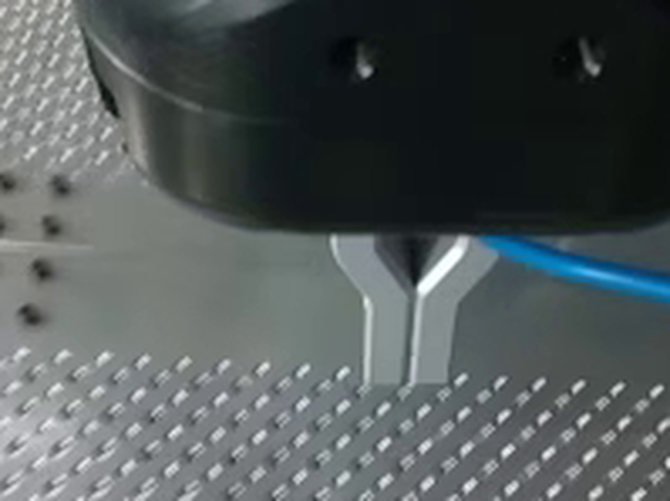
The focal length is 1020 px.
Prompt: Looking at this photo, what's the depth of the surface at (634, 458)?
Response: It's about 0.490 m away.

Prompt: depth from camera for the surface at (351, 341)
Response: Approximately 0.519 m.

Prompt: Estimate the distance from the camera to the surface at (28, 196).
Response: Maybe 0.566 m.

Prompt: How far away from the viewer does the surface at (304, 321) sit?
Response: Maybe 0.526 m.

